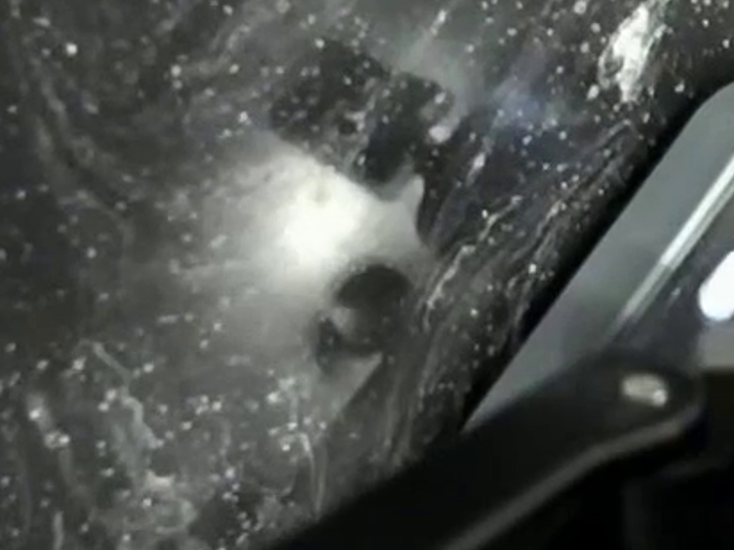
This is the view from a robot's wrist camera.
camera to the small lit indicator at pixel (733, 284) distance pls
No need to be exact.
Its depth is about 28 centimetres.

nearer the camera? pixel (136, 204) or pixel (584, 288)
Pixel (136, 204) is nearer the lens.

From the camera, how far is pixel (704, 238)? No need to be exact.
Approximately 28 centimetres.

